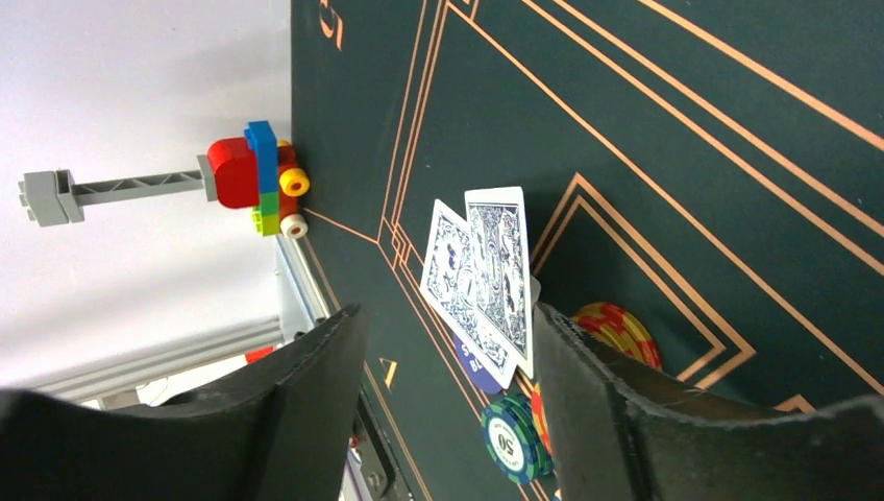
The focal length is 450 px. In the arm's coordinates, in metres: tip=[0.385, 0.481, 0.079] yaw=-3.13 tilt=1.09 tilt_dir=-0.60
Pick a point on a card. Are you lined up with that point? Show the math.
Card: at (449, 273)
Spot straight below the gripper: (570, 301)
Gap right in the image ~ -0.085 m
Gap up in the image ~ -0.012 m (measured parallel to the ground, though from here the point appears above the landing spot)
Image right, in the arm's axes = (cos(yaw), sin(yaw)) = (cos(-3.13), sin(-3.13)) = (-1.000, -0.012)
Image up, in the arm's axes = (-sin(yaw), cos(yaw)) = (0.012, -1.000)
Move = gap right * image right + gap up * image up = -0.085 * (-1.000, -0.012) + (-0.012) * (0.012, -1.000) = (0.085, 0.013) m
Goal = tip + move = (0.385, 0.481) + (0.085, 0.013) = (0.470, 0.494) m
Length of the move = sqrt(0.085**2 + 0.013**2) = 0.086 m
Lined up (within 0.02 m)? 0.086 >= 0.02, so no
